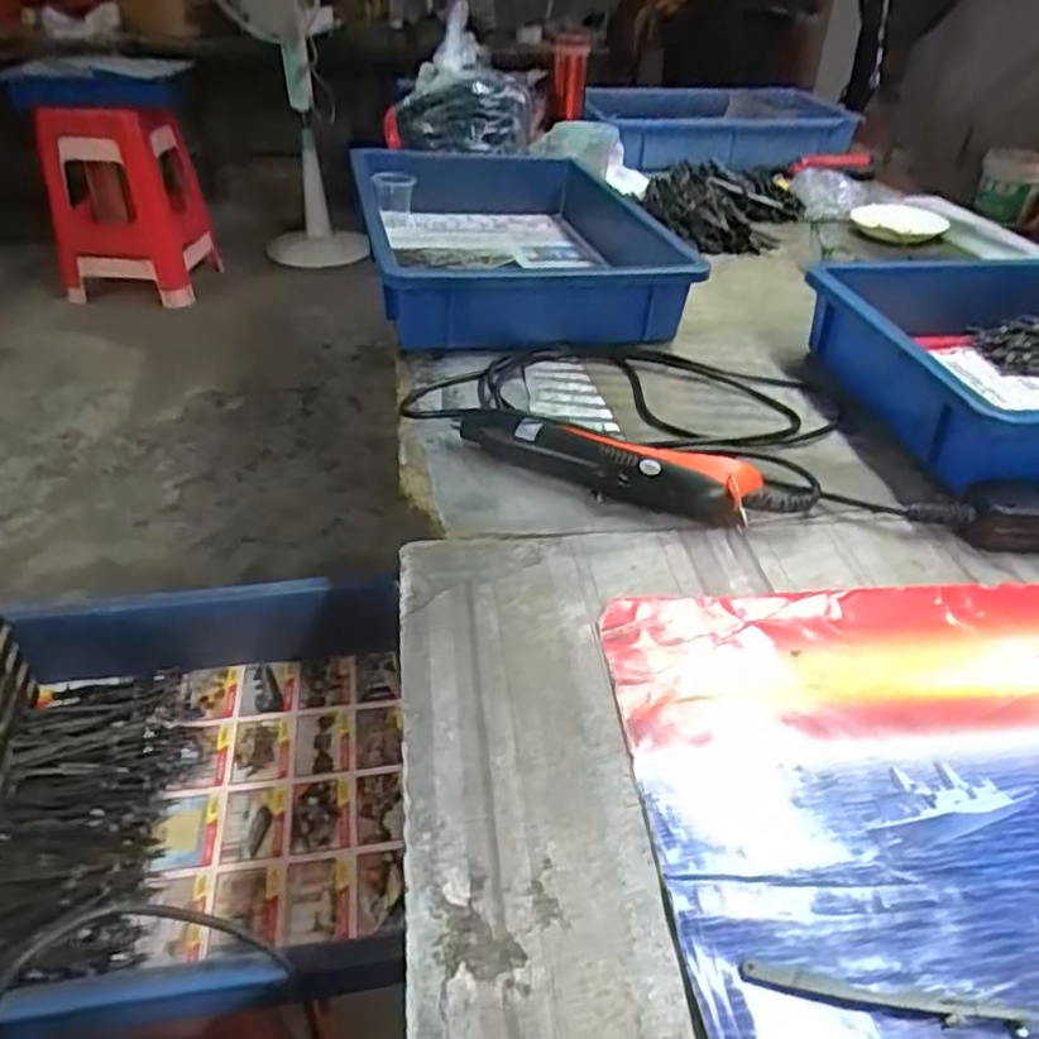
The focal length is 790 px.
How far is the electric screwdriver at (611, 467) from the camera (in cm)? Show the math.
Edge pixels: (459, 429), (756, 494)
Real span across the view ≈ 20.6 cm
Span in the image = √((756 − 459)² + (494 − 429)²) = 304 px
Depth = focal length × real span / span in the image = 790 × 20.6 / 304 = 53.5 cm
